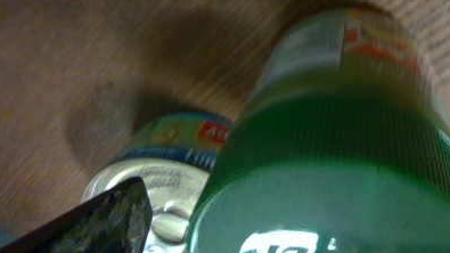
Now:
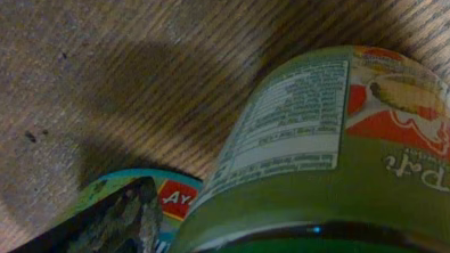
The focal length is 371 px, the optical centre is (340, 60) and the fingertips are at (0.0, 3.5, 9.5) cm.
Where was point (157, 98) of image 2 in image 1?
[201, 54]
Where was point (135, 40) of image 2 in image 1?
[186, 8]
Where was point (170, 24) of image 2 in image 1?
out of view
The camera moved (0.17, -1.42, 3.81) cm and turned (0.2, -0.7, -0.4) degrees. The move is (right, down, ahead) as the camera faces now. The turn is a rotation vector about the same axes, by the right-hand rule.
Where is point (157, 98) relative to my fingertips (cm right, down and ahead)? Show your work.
Match in image 1: (201, 54)
Lens distortion: small
With the camera's turn undone = (201, 54) rotated by (-0.2, 0.7, 0.4) degrees = (206, 54)
Disparity in x = 206 - 157 = 49 px
Pixels from centre = 206 - 340 = -134 px
Depth = (focal length * move right - pixels from centre * move ahead) / disparity = (371 * 0.17 - (-134) * 3.81) / 49 = (63.07 - (-510.54)) / 49 = 573.61 / 49 = 11.7 cm
Right of the camera = (x - centre x) * depth / focal length = (157 - 340) * 11.7 / 371 = -5.8 cm
Down from the camera = (y - centre y) * depth / focal length = (98 - 60) * 11.7 / 371 = 1.2 cm
Offset = (right, down, depth) - fingertips = (-5.8, 1.2, 11.7) - (0.0, 3.5, 9.5) = (-5.8, -2.3, 2.2) cm
Would the fingertips close on that exact spot? no
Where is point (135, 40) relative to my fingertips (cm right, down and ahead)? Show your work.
Match in image 1: (186, 8)
Lens distortion: small
With the camera's turn undone = (186, 8) rotated by (-0.2, 0.7, 0.4) degrees = (192, 9)
Disparity in x = 192 - 135 = 57 px
Pixels from centre = 192 - 340 = -148 px
Depth = (focal length * move right - pixels from centre * move ahead) / disparity = (371 * 0.17 - (-148) * 3.81) / 57 = (63.07 - (-563.88)) / 57 = 626.95 / 57 = 11.0 cm
Right of the camera = (x - centre x) * depth / focal length = (135 - 340) * 11.0 / 371 = -6.1 cm
Down from the camera = (y - centre y) * depth / focal length = (40 - 60) * 11.0 / 371 = -0.6 cm
Offset = (right, down, depth) - fingertips = (-6.1, -0.6, 11.0) - (0.0, 3.5, 9.5) = (-6.1, -4.1, 1.5) cm
Would the fingertips close on that exact spot? no
